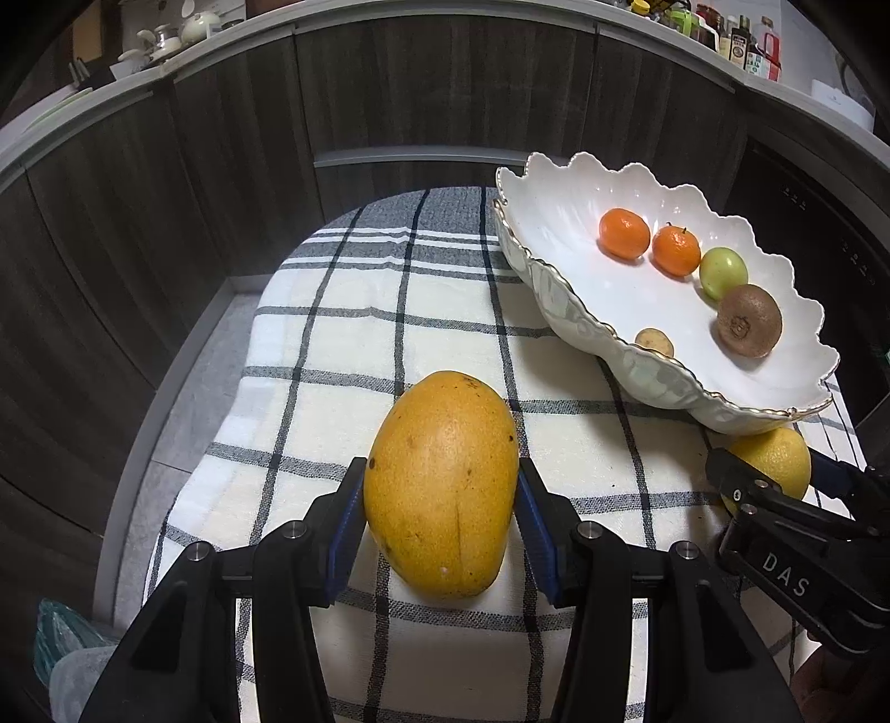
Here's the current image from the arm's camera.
(1) Looking at the gripper camera image, is the mango wider than 0.7 inches?
Solution: Yes
(2) Answer right or left: where is the green fruit at (x=721, y=272) relative to the mango in the photo?
Solution: right
(3) If the green fruit at (x=721, y=272) stays put, does the mango need a nudge closer to the camera or farther from the camera to meet it?
Solution: farther
(4) Moving the white scalloped bowl at (x=594, y=300) so it sits at the mango: farther from the camera, or closer to the camera?
Solution: closer
(5) Someone wants to drag the white scalloped bowl at (x=594, y=300) to the mango. Do they drag it right or left in the picture?
Solution: left
(6) Picture-wise, does getting the white scalloped bowl at (x=594, y=300) to the mango require moving it down or up?
Solution: down
(7) Picture-wise, does getting the mango to the green fruit at (x=721, y=272) require moving it down or up?
Solution: up
